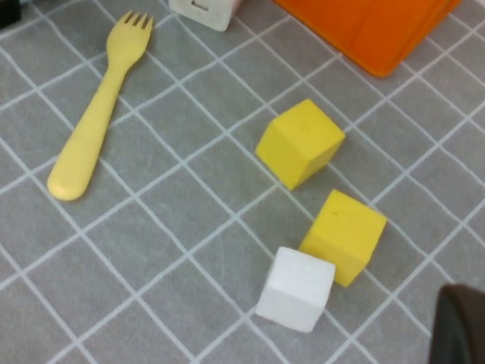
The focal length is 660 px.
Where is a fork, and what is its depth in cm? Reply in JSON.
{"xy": [129, 36], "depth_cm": 45.4}
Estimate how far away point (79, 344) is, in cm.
34.7
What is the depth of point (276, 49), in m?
0.486
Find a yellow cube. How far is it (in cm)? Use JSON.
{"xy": [301, 139], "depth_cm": 40.2}
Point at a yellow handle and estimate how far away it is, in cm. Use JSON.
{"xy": [69, 179], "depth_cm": 38.8}
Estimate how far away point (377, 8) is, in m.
0.453
